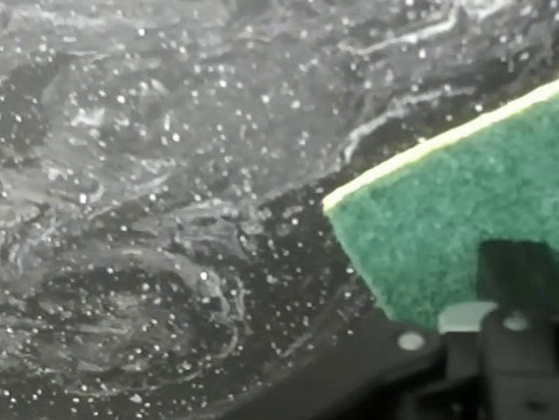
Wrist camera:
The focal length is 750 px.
The sponge at (550, 167) sits 0.150 m from the camera.
From where the picture was taken, point (432, 417) is about 0.121 m away.
The actual distance between the sponge at (550, 167) and point (432, 417) is close to 0.061 m.
Of point (324, 298) and point (360, 375), the shallower in depth is point (360, 375).
The distance between the lens and point (296, 203) is 0.187 m.
Measured in 3D, the distance from point (360, 375) to point (127, 135) is 0.106 m.
